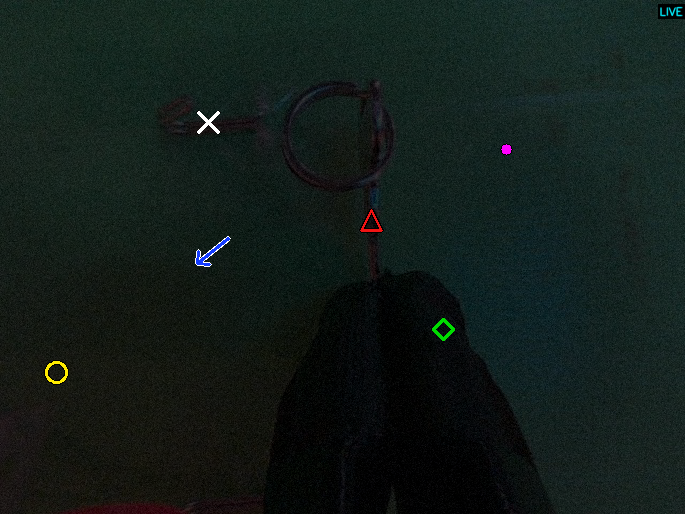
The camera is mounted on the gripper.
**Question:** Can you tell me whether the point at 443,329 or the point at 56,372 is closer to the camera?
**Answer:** point at 443,329

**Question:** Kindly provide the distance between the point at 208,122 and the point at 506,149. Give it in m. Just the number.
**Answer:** 0.076

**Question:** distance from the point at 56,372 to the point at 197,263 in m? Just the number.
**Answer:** 0.043

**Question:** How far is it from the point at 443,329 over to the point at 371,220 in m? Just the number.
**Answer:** 0.039

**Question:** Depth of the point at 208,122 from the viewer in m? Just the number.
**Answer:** 0.109

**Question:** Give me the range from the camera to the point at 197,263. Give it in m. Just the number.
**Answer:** 0.107

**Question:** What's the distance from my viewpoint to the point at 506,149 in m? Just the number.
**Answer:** 0.109

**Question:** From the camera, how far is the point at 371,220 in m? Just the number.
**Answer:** 0.105

